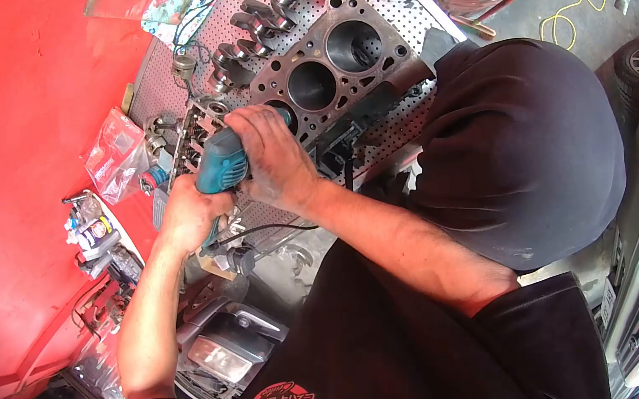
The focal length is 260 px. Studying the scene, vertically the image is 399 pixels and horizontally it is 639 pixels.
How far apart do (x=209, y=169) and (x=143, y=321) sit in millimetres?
197

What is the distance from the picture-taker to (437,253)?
222mm

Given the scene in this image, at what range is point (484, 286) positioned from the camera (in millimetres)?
185

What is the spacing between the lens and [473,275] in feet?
0.638

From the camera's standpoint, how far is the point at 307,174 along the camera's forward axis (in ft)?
1.037

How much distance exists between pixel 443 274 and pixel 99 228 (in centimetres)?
112.3

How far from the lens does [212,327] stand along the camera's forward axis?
141.3 centimetres

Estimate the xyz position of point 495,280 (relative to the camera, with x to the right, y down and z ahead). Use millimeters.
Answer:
(157, 72, 182)

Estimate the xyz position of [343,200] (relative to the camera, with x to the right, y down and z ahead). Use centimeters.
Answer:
(2.8, 0.1, 29.4)

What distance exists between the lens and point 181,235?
0.827ft

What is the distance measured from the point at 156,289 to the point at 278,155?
210mm

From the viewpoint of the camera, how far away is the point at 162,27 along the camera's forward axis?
1.786 ft

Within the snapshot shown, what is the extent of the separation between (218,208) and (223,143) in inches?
2.83

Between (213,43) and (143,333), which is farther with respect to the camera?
(213,43)

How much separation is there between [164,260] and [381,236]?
239mm

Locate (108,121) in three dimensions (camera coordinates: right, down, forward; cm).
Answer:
(-81.8, -30.0, 71.5)

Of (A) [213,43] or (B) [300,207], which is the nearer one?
(B) [300,207]

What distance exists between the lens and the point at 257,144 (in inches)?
10.58

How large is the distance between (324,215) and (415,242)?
109mm

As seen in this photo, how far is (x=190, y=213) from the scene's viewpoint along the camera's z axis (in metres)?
0.251
